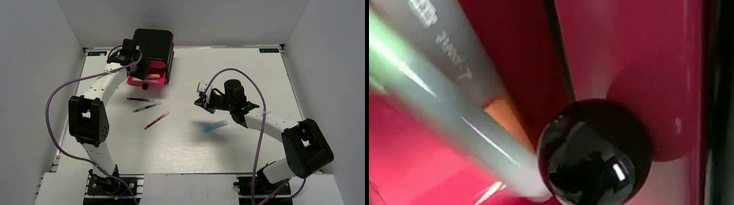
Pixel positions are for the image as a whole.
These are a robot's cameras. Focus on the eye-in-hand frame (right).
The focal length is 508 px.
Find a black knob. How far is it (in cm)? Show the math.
Location: (595, 154)
Endpoints: (554, 197), (635, 115)
Size in pixels = √((635 - 554)² + (197 - 115)²) = 115 px
True size ≈ 3.0 cm
Distance = focal length · true size / size in pixels = 508 · 3.0 / 115 = 13.3 cm
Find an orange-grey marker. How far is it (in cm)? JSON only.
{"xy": [421, 2], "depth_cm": 15.9}
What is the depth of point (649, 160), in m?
0.13
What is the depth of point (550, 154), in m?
0.13
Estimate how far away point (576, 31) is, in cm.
12.8
